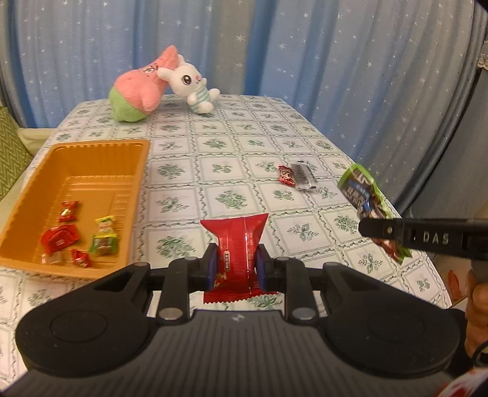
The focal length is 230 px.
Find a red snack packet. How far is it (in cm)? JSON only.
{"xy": [236, 244], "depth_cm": 14.4}
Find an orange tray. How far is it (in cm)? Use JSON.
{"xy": [91, 159], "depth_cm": 36.7}
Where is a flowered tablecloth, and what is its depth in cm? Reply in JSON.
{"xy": [231, 146], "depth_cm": 51.6}
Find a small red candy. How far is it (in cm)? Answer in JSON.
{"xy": [286, 179], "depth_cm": 44.4}
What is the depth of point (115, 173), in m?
0.392
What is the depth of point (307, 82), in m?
0.882
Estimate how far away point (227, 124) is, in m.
0.602
